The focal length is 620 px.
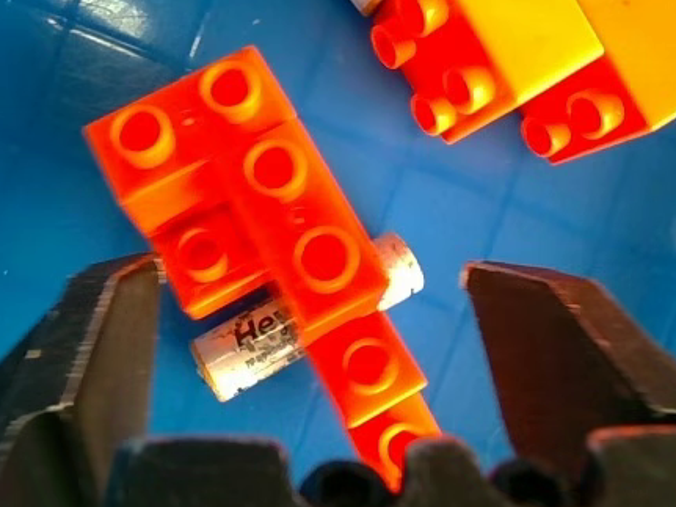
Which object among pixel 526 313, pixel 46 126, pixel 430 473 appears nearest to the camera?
pixel 430 473

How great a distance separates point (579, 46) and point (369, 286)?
0.199ft

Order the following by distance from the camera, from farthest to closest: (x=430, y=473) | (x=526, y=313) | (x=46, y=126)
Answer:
(x=46, y=126), (x=526, y=313), (x=430, y=473)

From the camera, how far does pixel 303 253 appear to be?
0.099m

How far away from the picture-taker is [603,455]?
0.061 metres

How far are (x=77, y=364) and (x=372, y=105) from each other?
0.096 meters

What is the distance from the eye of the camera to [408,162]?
144 mm

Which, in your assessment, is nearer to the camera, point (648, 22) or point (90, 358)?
point (90, 358)

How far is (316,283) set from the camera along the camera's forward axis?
0.323ft

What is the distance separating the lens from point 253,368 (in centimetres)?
12.6

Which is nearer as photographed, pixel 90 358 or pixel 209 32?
pixel 90 358

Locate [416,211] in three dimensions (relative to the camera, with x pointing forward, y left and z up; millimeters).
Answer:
(145, -18, 10)

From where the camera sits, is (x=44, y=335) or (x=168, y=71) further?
(x=168, y=71)

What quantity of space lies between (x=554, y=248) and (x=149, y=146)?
0.101 metres

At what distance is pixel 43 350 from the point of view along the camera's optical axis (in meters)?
0.067

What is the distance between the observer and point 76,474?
62 mm

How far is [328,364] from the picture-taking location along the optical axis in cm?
11.5

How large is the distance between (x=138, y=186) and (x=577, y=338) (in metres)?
0.068

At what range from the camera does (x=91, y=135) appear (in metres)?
0.099

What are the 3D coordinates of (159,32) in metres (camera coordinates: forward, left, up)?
(0.129, 0.038, 0.047)

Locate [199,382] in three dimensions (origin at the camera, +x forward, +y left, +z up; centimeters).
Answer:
(13.4, 3.0, -2.8)

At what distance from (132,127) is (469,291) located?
0.227ft

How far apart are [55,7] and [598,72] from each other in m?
0.109
